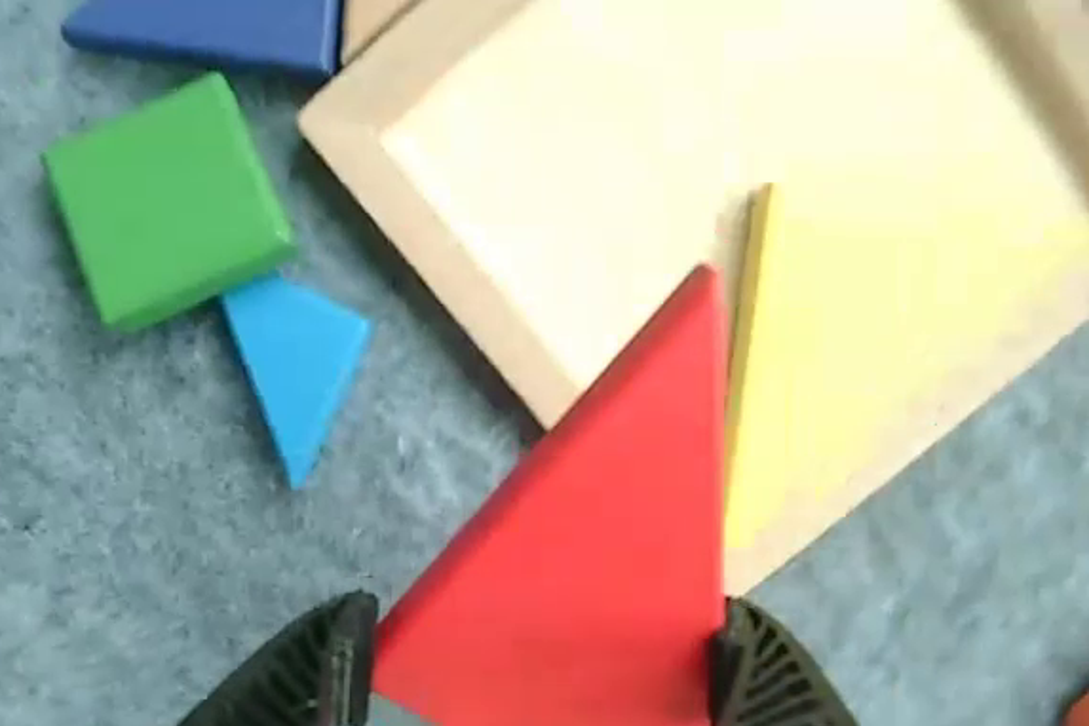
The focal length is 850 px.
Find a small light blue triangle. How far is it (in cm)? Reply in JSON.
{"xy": [301, 363], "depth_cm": 15.6}
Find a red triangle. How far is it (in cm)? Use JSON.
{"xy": [605, 533], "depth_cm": 10.7}
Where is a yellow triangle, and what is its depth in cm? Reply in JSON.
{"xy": [869, 352], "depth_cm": 15.9}
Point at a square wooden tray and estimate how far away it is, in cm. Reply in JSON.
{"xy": [443, 181], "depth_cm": 15.8}
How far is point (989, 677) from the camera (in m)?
0.18
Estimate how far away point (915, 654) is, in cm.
17.9
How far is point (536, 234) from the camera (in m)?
0.16
